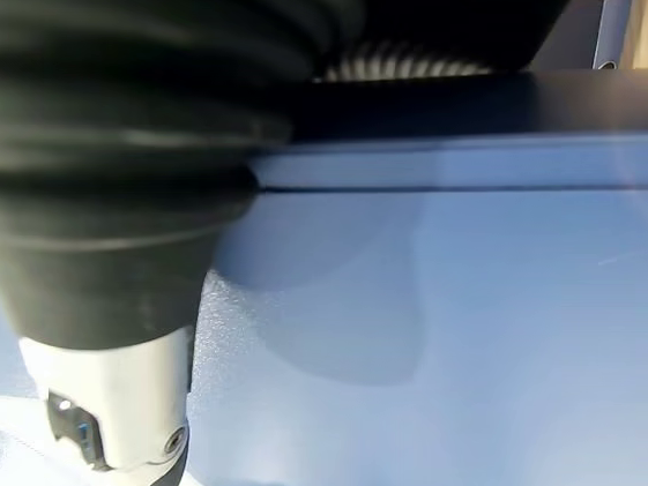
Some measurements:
- I need to know which is nearer the camera, the surface at (110, 328) or the surface at (289, 311). Return JSON.
- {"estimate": "surface at (110, 328)"}
- Give an estimate of the distance between the surface at (586, 119) and the surface at (609, 259). (Unit: cm) Return JSON.
- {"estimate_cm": 2.8}
- Work out how far the surface at (639, 286) is from the surface at (170, 202). (Unit: cm) Return JSON.
- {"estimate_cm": 9.5}
